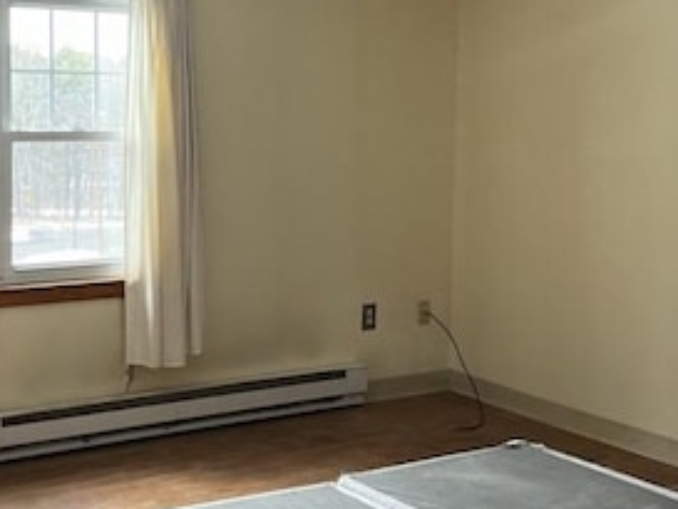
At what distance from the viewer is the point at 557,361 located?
558cm

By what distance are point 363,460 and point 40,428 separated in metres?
1.33

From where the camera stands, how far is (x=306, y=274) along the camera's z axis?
5581 mm

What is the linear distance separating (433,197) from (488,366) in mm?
887

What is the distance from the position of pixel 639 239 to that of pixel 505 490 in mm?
1928

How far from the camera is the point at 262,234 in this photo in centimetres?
540

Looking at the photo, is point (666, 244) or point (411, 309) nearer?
point (666, 244)

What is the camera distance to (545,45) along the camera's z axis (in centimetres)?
550

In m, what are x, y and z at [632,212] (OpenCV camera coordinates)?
(1.26, -0.19, 5.17)

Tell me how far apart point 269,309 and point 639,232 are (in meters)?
1.68

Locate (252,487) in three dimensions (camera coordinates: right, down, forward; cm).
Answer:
(-34, 89, 451)

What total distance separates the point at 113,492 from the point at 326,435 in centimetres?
117

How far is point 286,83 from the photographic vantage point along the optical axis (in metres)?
5.40

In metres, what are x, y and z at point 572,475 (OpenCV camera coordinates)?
(0.72, 0.68, 3.74)

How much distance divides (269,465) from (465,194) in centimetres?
192

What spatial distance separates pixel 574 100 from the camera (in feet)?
17.6

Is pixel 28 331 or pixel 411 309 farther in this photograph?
pixel 411 309

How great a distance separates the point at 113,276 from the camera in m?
4.99

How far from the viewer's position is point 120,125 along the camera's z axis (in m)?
4.96

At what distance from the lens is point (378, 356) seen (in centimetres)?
589
